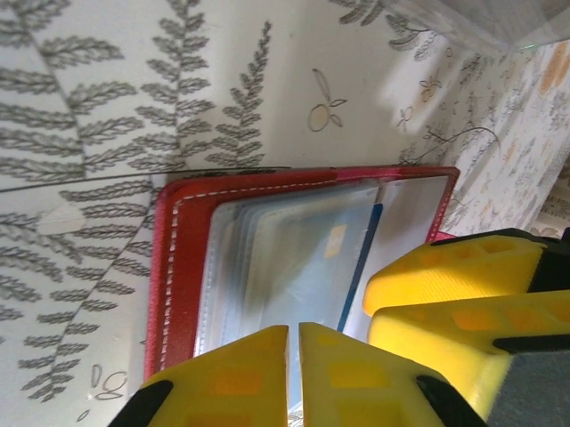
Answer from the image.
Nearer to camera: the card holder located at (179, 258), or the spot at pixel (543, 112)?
card holder located at (179, 258)
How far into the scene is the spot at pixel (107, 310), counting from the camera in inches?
3.0
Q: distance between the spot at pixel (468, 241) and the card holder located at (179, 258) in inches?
4.6
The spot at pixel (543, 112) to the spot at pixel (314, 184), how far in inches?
11.6
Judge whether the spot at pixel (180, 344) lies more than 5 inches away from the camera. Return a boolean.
False
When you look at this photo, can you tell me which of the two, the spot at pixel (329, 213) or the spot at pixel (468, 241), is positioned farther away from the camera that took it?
spot at pixel (468, 241)
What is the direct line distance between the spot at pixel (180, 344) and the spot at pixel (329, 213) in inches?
2.1
